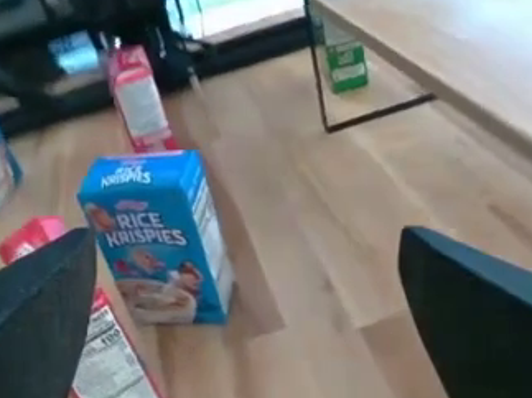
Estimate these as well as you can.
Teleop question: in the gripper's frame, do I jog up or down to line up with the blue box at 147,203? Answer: Down
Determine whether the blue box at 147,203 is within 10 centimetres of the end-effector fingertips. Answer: No
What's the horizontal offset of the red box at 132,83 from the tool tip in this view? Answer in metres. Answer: 0.076 metres to the left
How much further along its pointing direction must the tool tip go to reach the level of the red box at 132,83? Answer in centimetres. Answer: Around 38.6 centimetres
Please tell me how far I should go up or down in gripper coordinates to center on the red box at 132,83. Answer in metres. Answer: 0.052 metres down
